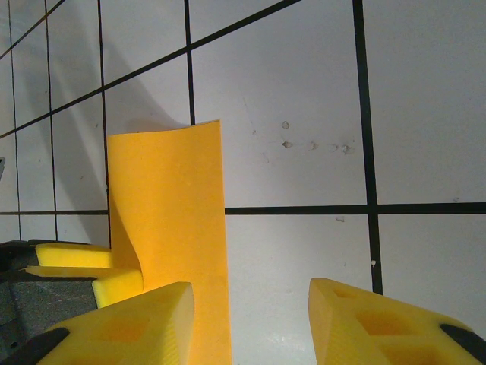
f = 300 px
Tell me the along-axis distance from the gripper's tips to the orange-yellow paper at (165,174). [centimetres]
11.1 centimetres

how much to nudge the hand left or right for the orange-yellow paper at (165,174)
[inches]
left by 2.1 inches

